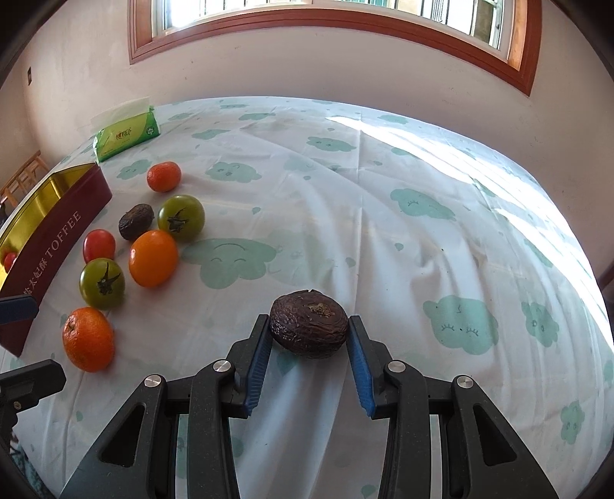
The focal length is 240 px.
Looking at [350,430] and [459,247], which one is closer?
[350,430]

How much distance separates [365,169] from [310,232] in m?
0.123

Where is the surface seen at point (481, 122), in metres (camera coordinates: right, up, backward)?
(0.565, 0.448, -0.513)

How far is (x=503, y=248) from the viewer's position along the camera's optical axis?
18.3 cm

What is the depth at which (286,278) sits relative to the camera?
0.151 m

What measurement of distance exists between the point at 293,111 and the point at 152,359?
443mm

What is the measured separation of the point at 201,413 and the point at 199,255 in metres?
0.125

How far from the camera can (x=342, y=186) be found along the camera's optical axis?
0.718 feet

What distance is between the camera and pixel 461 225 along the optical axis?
196 mm

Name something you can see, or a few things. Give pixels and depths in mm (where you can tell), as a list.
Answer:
- wooden chair (23,173)
- dark wrinkled fruit (308,329): 103 mm

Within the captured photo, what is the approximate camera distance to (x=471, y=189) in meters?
0.250

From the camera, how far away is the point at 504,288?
5.98 inches

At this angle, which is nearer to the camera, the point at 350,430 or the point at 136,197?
the point at 350,430

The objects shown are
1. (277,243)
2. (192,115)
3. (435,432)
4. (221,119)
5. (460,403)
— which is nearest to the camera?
(460,403)

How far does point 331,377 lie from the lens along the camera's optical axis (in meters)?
0.112

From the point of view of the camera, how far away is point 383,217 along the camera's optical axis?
19.3 cm

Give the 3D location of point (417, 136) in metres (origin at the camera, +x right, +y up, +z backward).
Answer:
(0.199, 0.225, -0.354)

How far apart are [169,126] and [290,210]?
381 millimetres
